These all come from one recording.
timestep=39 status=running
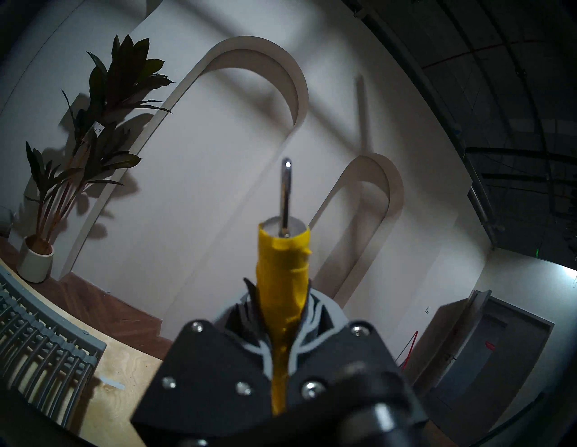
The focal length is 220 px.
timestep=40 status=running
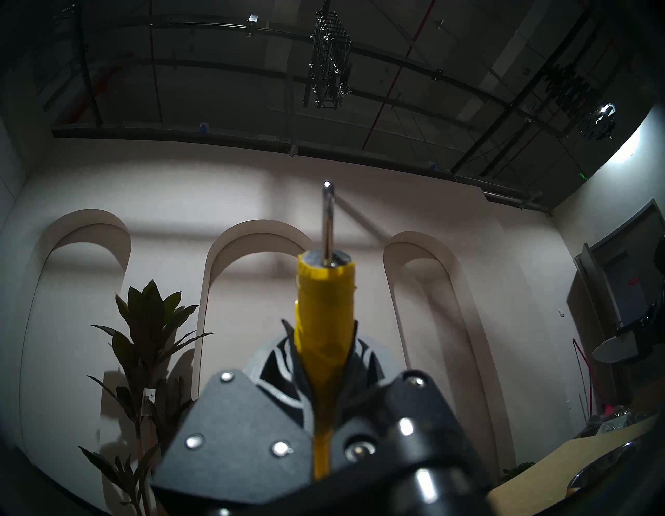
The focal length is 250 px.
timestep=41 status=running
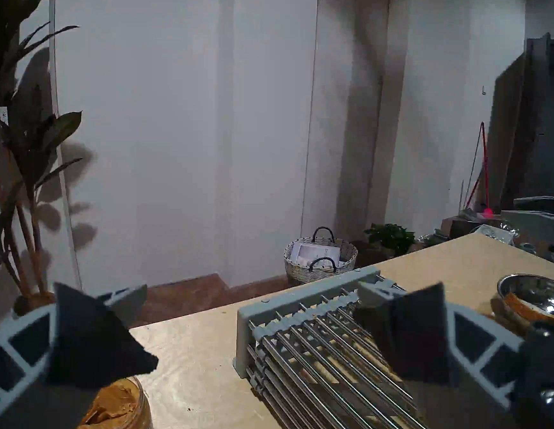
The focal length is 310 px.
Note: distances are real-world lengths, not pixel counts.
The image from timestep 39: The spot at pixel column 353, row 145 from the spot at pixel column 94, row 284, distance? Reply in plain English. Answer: 2.27 m
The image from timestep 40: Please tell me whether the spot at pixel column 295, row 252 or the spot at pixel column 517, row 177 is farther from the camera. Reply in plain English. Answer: Farther: the spot at pixel column 517, row 177
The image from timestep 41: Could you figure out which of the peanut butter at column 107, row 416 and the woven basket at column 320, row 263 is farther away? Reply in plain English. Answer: I think the woven basket.
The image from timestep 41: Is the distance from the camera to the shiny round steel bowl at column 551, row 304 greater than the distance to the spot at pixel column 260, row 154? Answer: no
